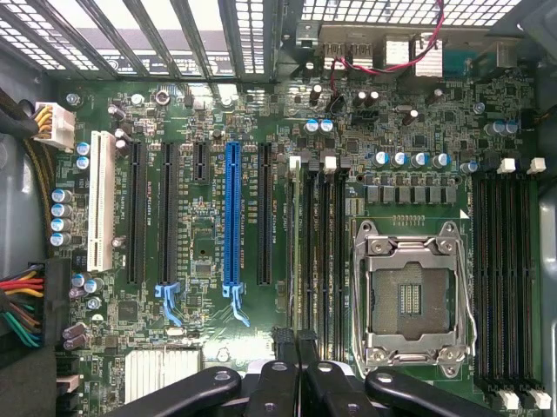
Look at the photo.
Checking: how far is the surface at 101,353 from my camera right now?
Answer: I'd estimate 216 mm.
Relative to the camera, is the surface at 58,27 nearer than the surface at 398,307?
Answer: Yes
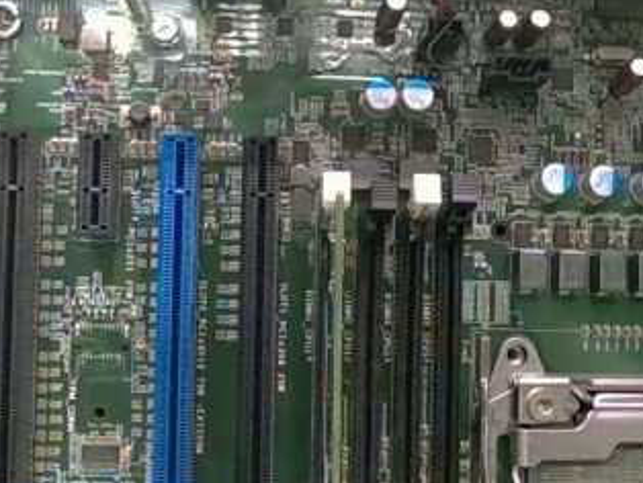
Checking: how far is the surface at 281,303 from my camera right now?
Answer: I'd estimate 208 mm.
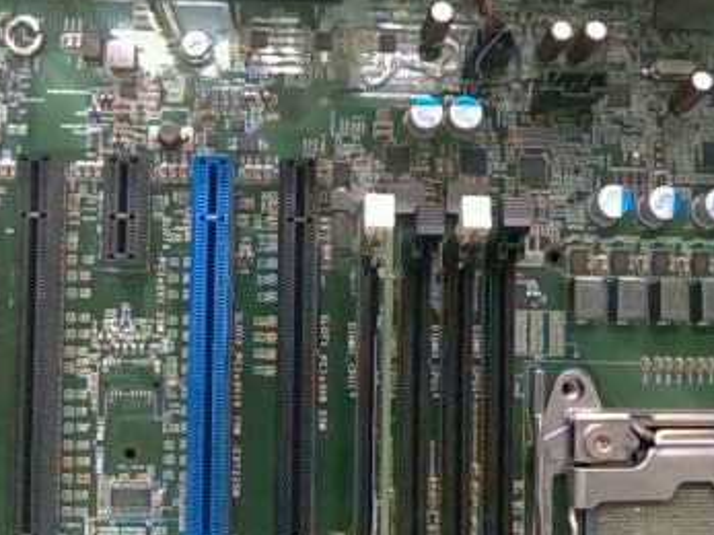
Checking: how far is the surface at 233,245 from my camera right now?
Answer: I'd estimate 198 mm.
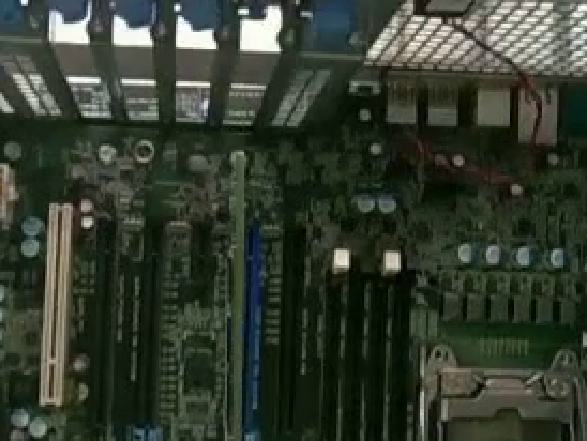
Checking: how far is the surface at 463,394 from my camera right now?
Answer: I'd estimate 377 mm.
